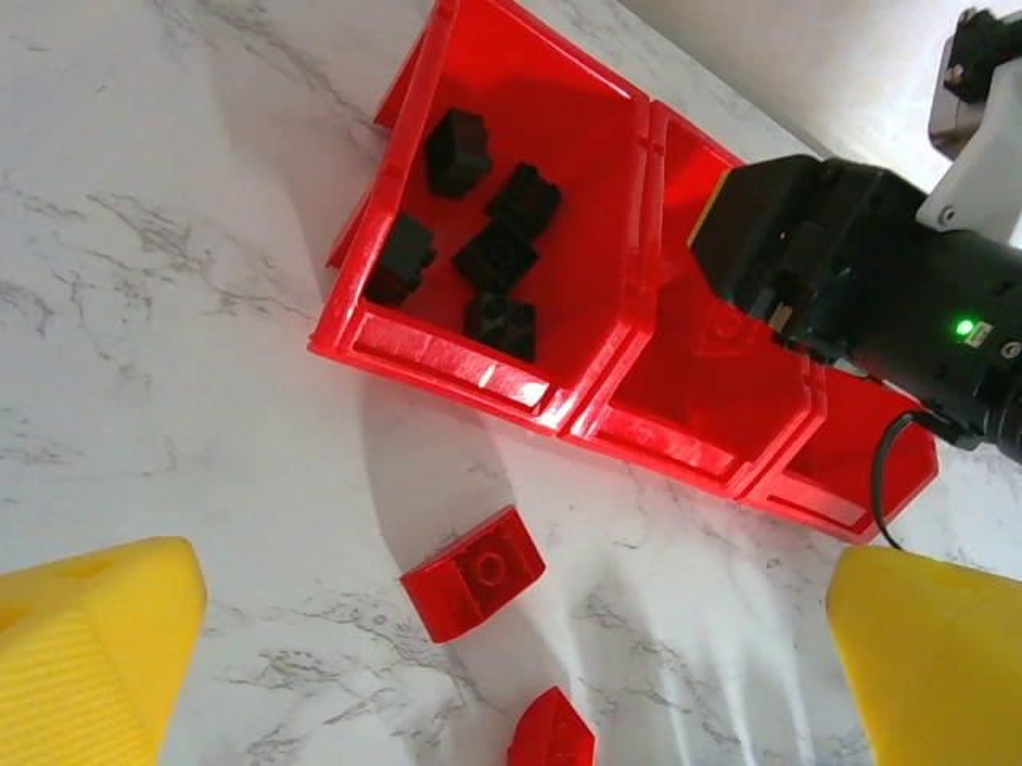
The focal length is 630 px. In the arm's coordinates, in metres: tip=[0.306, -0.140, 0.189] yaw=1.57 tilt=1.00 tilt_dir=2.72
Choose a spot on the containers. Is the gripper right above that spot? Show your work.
Containers: pixel (451, 356)
Spot straight below the gripper: (262, 594)
Error right in the picture ≈ 0.054 m
Error up in the picture ≈ 0.096 m
Picture right, in the arm's axes = (cos(yaw), sin(yaw)) = (cos(1.57), sin(1.57)) = (0.001, 1.000)
Picture up, in the arm's axes = (-sin(yaw), cos(yaw)) = (-1.000, 0.001)
Move = error right * picture right + error up * picture up = 0.054 * (0.001, 1.000) + 0.096 * (-1.000, 0.001) = (-0.096, 0.054) m
New position = tip + move = (0.306, -0.140) + (-0.096, 0.054) = (0.210, -0.086) m
Length of the move = sqrt((-0.096)^2 + 0.054^2) = 0.110 m
Lined up (within 0.02 m)? 0.110 >= 0.02, so no
